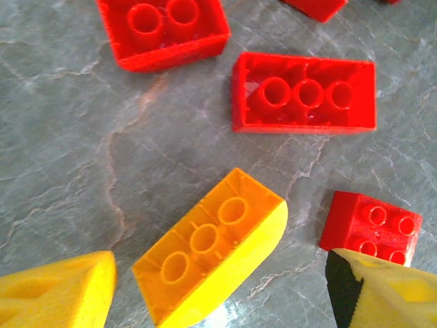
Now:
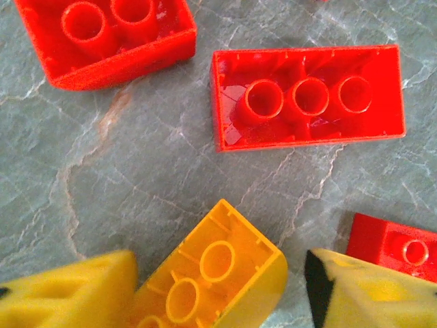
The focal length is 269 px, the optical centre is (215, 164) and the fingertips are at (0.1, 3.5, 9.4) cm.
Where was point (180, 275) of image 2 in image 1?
[199, 224]
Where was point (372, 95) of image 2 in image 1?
[354, 98]
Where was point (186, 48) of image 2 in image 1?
[218, 48]
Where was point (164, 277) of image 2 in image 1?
[186, 226]
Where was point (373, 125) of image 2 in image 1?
[353, 120]
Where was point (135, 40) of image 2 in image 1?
[179, 37]
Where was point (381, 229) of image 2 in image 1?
[353, 202]
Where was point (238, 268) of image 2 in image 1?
[250, 214]
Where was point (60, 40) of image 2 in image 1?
[123, 31]
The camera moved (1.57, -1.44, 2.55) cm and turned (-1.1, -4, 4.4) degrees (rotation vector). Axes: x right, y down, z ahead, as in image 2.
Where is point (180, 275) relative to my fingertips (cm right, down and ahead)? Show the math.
In image 1: (199, 224)
Lens distortion: small
Corrected for the turn = (199, 224) rotated by (1.1, 4, -4.4) degrees = (222, 219)
Shift in y = 219 − 275 = -56 px
Pixels from centre = 219 − 164 = 55 px
Depth = (focal length × move down − pixels from centre × move ahead) / shift = (269 × (-1.44) − 55 × 2.55) / (-56) = (-387.36 − 140.25) / (-56) = -527.61 / (-56) = 9.4 cm
Right of the camera = (x − centre x) × depth / focal length = (180 − 215) × 9.4 / 269 = -1.2 cm
Down from the camera = (y − centre y) × depth / focal length = (275 − 164) × 9.4 / 269 = 3.9 cm
Offset = (right, down, depth) − fingertips = (-1.2, 3.9, 9.4) − (0.1, 3.5, 9.4) = (-1.3, 0.4, 0.0) cm
Is that point where the fingertips would close? yes
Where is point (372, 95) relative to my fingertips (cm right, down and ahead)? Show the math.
In image 1: (354, 98)
Lens distortion: small
Corrected for the turn = (354, 98) rotated by (1.1, 4, -4.4) degrees = (374, 78)
Shift in y = 78 − 95 = -17 px
Pixels from centre = 78 − 164 = -86 px
Depth = (focal length × move down − pixels from centre × move ahead) / shift = (269 × (-1.44) − (-86) × 2.55) / (-17) = (-387.36 − (-219.3)) / (-17) = -168.06 / (-17) = 9.9 cm
Right of the camera = (x − centre x) × depth / focal length = (372 − 215) × 9.9 / 269 = 5.8 cm
Down from the camera = (y − centre y) × depth / focal length = (95 − 164) × 9.9 / 269 = -2.5 cm
Offset = (right, down, depth) − fingertips = (5.8, -2.5, 9.9) − (0.1, 3.5, 9.4) = (5.7, -6.0, 0.5) cm
Is that point where the fingertips would close? no
